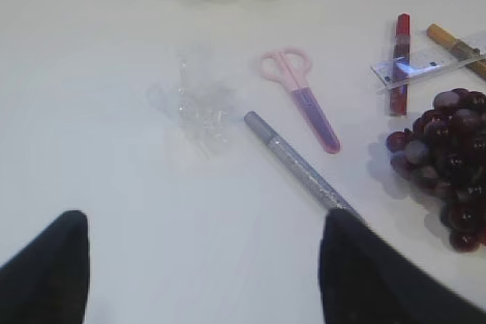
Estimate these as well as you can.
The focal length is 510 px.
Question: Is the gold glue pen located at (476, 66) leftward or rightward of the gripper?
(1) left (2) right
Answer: 2

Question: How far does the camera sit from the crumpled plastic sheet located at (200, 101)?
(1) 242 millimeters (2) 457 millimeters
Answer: 2

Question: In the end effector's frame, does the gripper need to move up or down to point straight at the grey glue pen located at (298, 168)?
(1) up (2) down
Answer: 2

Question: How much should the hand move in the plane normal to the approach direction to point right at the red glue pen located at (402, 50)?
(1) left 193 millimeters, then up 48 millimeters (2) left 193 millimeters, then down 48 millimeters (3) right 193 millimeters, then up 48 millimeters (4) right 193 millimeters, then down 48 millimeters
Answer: 4

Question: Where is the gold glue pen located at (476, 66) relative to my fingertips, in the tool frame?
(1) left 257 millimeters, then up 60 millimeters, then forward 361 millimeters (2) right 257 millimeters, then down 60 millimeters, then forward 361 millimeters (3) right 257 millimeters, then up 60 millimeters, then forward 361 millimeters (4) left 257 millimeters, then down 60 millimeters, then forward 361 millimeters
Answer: 2

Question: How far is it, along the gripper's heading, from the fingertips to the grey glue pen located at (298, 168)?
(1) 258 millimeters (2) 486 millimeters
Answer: 1

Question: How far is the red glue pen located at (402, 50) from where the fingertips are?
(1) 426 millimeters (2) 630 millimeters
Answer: 1

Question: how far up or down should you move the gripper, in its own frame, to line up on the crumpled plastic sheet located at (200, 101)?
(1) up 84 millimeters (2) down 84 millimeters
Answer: 2

